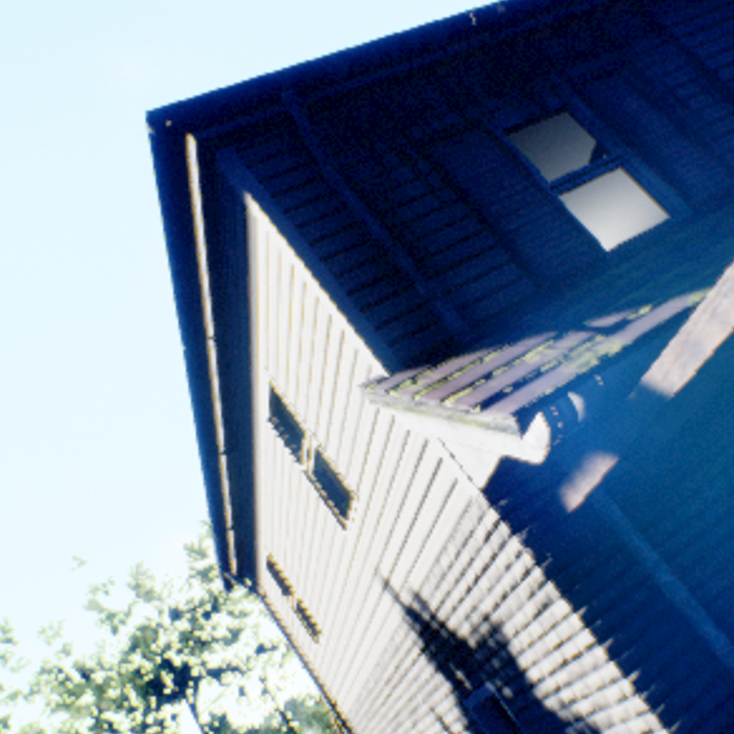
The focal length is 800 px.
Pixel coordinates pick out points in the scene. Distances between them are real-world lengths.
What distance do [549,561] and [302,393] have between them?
304cm

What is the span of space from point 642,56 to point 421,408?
4833 mm

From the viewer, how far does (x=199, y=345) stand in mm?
8150

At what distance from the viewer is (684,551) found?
494 cm

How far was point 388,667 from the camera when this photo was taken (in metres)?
9.12

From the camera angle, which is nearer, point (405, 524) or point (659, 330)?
point (659, 330)

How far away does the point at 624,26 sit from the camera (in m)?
7.80

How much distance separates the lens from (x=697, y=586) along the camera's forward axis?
190 inches

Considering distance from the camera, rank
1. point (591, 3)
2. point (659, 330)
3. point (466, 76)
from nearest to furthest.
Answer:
point (659, 330) → point (466, 76) → point (591, 3)

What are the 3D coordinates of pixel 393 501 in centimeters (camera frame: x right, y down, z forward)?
(23, 110, 645)

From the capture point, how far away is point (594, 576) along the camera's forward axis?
4790mm

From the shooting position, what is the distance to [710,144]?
7053mm

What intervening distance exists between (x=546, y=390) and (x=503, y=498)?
124 centimetres

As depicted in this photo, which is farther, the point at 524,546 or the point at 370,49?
the point at 370,49

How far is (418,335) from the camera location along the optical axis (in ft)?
18.4

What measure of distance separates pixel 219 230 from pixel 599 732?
4.89 meters

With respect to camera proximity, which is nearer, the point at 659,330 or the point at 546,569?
the point at 659,330

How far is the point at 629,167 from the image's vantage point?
6.83 meters

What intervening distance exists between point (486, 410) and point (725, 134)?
467cm

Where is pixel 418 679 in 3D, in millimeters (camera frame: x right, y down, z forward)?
(559, 3313, 8273)

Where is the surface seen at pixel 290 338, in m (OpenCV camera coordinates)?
(-0.61, -0.22, 6.78)

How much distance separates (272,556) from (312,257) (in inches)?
280

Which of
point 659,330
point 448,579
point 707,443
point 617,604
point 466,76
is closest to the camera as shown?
point 659,330
